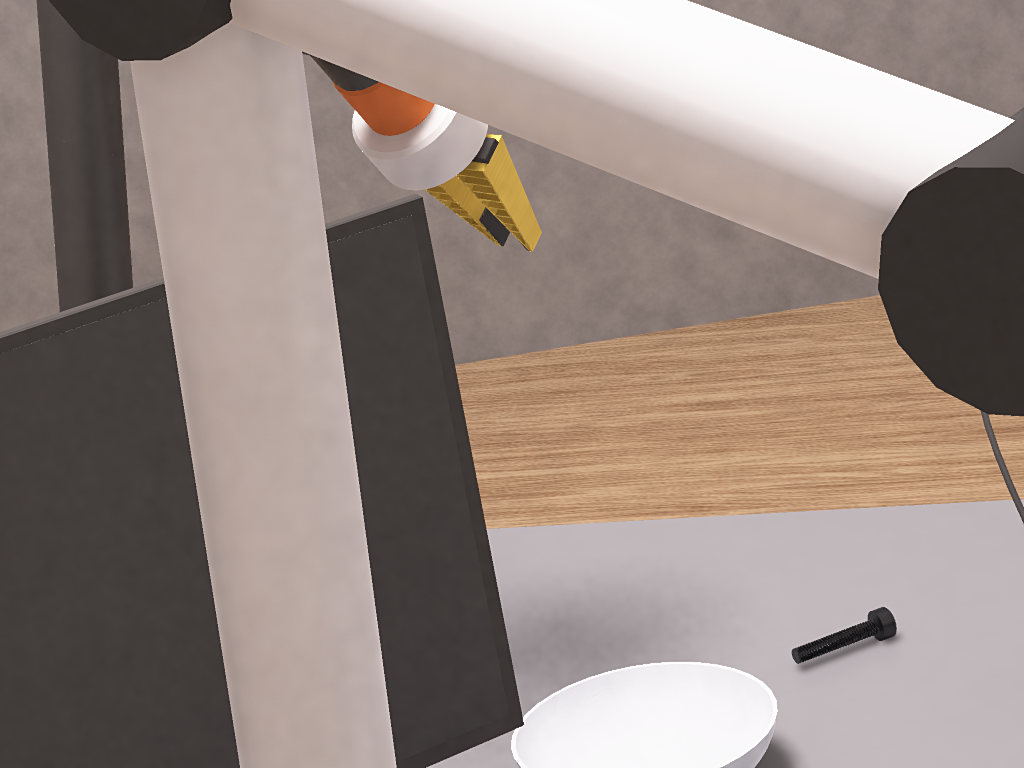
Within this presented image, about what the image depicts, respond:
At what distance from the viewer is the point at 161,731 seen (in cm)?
165.3

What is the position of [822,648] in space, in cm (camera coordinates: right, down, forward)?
(22.1, 18.8, 209.4)

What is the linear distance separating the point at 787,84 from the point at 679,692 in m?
0.908

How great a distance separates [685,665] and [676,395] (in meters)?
3.030

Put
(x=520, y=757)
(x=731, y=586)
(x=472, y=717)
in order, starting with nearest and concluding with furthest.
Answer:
(x=472, y=717)
(x=520, y=757)
(x=731, y=586)

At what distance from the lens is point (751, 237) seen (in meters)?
5.304

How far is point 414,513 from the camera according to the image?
1706 mm

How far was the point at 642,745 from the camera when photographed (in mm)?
2016

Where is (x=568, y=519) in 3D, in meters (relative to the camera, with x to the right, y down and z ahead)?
(0.089, 0.213, 4.621)

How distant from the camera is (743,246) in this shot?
5.310 meters

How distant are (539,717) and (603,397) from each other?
3.106 m

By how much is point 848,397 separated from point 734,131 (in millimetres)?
3746

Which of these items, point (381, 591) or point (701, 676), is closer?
point (381, 591)

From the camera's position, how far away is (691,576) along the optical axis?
7.474 ft

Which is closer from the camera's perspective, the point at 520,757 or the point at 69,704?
the point at 69,704

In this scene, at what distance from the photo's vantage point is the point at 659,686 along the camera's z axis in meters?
2.033

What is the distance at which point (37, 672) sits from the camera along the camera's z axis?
1.607 meters
